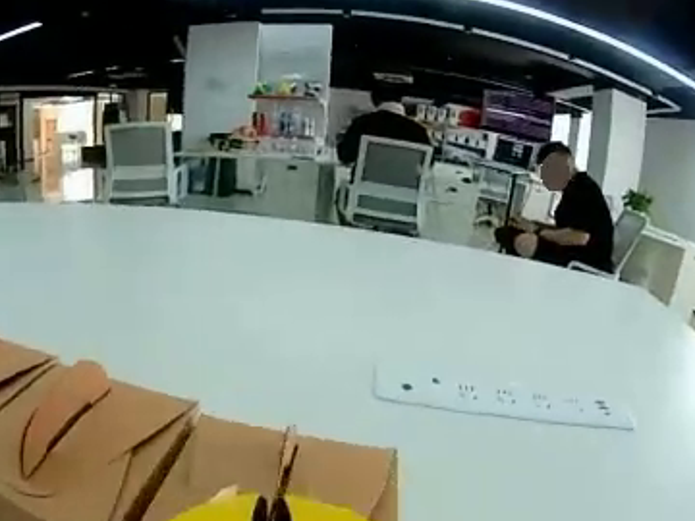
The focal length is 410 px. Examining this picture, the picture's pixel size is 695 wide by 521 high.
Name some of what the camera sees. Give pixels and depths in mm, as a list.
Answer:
- white table (224,303): 480 mm
- white power strip (504,402): 362 mm

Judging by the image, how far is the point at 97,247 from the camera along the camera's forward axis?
618mm

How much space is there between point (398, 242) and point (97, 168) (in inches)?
176.30

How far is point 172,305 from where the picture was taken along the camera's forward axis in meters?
0.451

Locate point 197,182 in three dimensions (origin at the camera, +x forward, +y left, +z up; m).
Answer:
(4.117, 1.577, 0.873)

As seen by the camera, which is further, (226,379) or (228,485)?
(226,379)

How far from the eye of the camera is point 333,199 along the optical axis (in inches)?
121.16

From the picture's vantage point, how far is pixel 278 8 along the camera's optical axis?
171.86 inches

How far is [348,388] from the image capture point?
351mm

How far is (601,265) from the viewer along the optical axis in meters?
1.869

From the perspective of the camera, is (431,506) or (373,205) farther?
(373,205)

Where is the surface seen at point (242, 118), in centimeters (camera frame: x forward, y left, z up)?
(482.7, 126.4, 183.1)

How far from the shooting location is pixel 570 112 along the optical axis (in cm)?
535.5

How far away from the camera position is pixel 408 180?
252.6 cm

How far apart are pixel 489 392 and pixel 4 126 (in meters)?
6.355

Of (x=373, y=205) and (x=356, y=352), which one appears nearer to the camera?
(x=356, y=352)

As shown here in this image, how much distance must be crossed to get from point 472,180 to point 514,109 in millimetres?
662

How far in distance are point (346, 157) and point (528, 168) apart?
1422 millimetres
